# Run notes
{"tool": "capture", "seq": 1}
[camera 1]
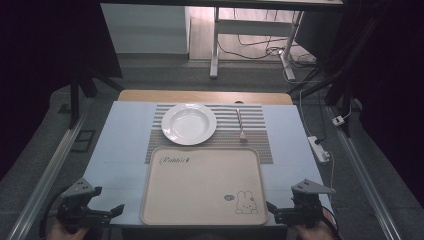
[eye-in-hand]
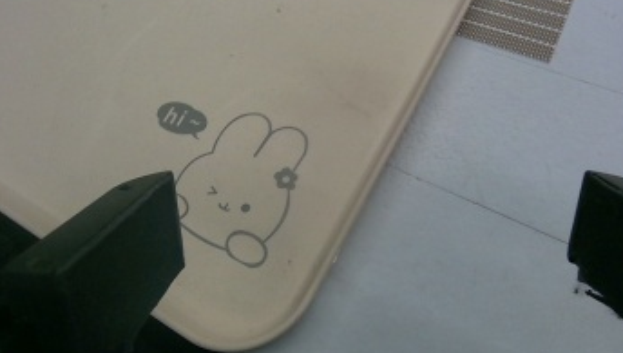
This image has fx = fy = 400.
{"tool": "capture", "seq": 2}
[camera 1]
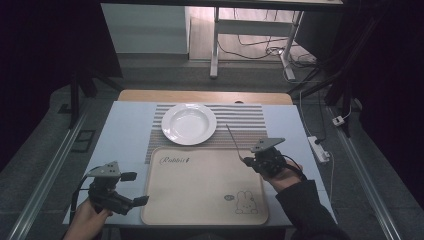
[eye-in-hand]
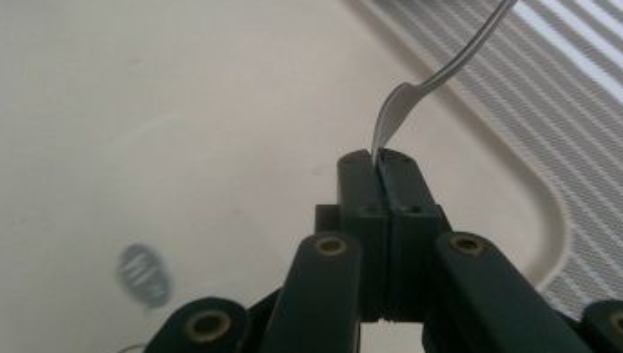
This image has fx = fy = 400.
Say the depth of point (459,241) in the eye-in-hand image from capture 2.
Around 0.074 m.
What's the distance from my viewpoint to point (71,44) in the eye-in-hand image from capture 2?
Around 0.231 m.
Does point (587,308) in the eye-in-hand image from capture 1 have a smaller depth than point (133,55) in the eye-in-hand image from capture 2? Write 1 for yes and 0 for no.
1
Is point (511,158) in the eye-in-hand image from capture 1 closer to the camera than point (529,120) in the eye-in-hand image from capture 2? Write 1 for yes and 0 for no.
1
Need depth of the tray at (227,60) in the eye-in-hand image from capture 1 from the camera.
Around 0.236 m.
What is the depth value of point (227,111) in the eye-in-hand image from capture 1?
Around 0.219 m.
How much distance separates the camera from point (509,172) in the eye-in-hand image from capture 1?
Around 0.182 m.
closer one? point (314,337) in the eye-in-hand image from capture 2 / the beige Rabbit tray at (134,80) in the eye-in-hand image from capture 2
Point (314,337) in the eye-in-hand image from capture 2.
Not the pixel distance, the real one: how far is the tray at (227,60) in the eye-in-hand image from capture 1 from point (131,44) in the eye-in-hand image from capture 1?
Around 0.068 m.
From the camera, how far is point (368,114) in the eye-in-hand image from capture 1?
Around 0.205 m.
